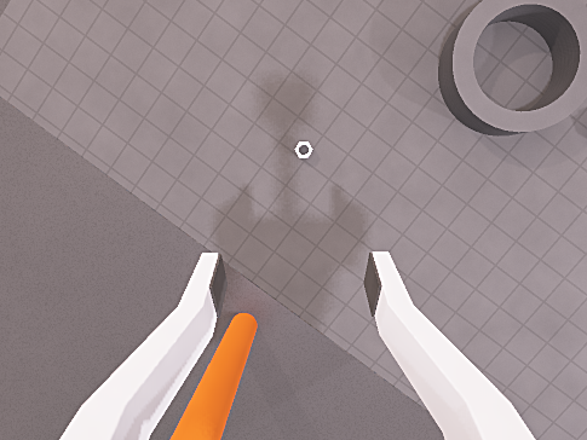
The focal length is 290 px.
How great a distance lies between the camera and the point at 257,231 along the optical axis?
25.9 cm

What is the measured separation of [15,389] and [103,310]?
45.9cm

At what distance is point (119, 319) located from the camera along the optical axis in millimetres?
1053

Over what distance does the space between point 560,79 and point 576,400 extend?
0.28 meters

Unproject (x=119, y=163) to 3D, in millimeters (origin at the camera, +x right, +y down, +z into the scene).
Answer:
(-153, -51, 255)

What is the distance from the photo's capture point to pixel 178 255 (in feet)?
3.30

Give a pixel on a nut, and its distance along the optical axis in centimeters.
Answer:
[299, 145], 23.8 centimeters

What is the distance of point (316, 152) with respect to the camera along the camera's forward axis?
9.66 inches

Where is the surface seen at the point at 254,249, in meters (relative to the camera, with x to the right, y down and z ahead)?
(-0.034, 0.024, 0.262)

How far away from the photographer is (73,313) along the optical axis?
105.8 centimetres

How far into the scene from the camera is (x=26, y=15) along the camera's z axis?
238mm

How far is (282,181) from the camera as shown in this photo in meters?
0.25

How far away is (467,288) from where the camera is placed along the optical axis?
0.26m
